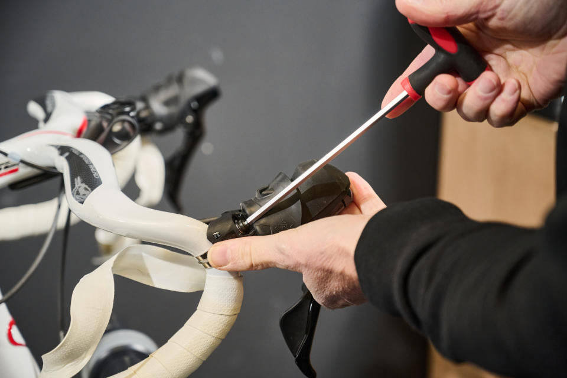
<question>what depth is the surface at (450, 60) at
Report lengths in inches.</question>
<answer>The depth is 18.6in.</answer>
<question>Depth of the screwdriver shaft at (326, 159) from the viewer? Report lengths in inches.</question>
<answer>Depth: 17.4in.</answer>
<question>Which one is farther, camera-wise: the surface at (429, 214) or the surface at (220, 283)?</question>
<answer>The surface at (220, 283) lies farther out.</answer>
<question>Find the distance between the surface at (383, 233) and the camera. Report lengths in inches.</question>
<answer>The surface at (383, 233) sits about 14.7in away.</answer>
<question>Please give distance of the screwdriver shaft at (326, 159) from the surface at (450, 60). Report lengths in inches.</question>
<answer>I get 4.9in.</answer>
